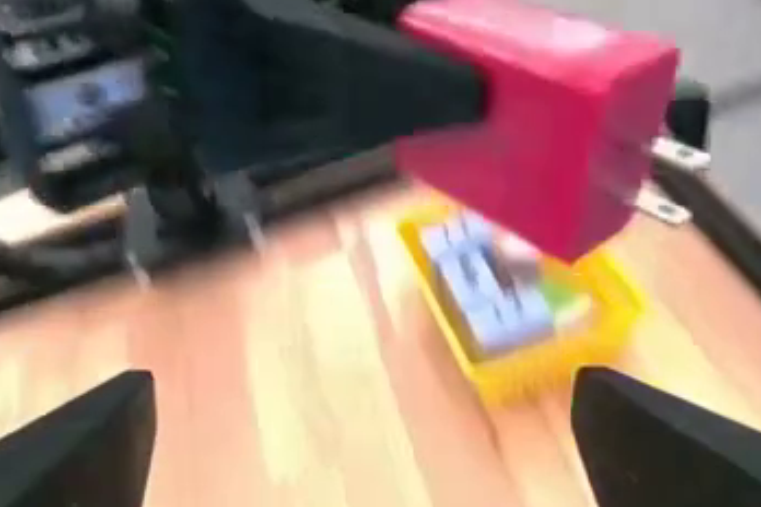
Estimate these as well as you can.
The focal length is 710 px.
Should the operator aim the camera further left or right to push the yellow tray at pixel x=517, y=307 out of the frame sooner?
a. right b. left
b. left
Suppose a fan blew on the yellow tray at pixel x=517, y=307 from the side that faces the centre of the picture. Which way would it get pushed, left or right?
a. right b. left
a. right
